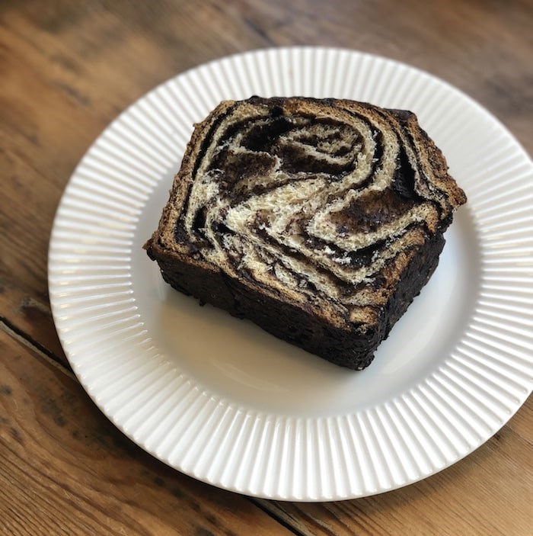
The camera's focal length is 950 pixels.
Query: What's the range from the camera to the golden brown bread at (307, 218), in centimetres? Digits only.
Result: 37.9
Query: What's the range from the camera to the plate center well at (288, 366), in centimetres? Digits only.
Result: 38.9
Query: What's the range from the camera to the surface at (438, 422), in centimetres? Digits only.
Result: 36.4
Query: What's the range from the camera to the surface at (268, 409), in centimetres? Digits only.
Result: 37.7
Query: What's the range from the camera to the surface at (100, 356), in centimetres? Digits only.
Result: 38.4
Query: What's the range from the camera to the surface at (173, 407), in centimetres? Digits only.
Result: 37.4
